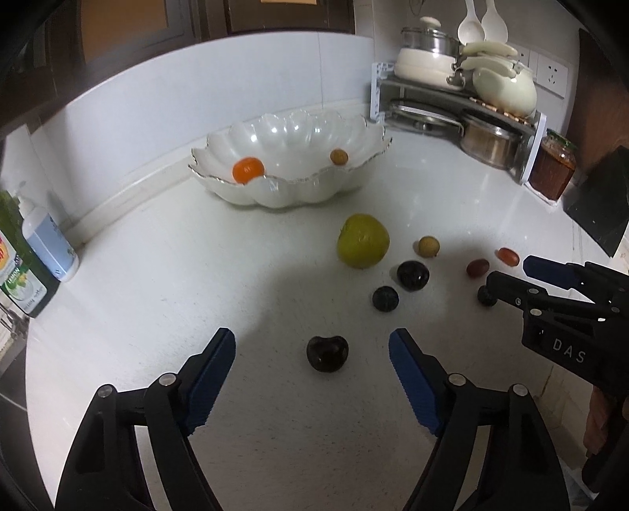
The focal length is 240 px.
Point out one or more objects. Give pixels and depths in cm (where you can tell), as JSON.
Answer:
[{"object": "green fruit", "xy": [363, 241], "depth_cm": 19.4}, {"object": "dark plum", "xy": [327, 353], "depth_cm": 15.1}, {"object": "orange fruit", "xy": [248, 170], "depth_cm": 30.0}, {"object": "tan longan", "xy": [427, 247], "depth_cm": 21.5}, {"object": "jar", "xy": [552, 173]}, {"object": "rack", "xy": [452, 102]}]

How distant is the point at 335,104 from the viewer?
0.482 meters

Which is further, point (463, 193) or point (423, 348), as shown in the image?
point (463, 193)

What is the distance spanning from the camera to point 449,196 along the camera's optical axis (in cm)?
29.8

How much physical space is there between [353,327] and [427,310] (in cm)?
6.7

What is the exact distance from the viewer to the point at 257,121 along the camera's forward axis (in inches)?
16.15

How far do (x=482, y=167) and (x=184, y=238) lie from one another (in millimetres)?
546

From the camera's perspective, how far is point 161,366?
0.164 metres

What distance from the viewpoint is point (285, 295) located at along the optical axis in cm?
20.9

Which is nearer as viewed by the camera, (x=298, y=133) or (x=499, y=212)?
(x=499, y=212)

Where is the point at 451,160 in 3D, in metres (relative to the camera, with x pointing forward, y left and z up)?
(0.385, -0.273, 0.208)

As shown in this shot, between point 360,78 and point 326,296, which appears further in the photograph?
point 360,78

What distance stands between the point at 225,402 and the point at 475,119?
0.583m

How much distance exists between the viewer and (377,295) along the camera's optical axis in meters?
0.190

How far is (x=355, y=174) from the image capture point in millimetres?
242

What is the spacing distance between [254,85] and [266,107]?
0.057 meters

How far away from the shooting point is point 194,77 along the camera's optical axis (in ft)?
0.907

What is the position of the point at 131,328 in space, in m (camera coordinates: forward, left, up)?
(0.187, 0.180, -0.062)
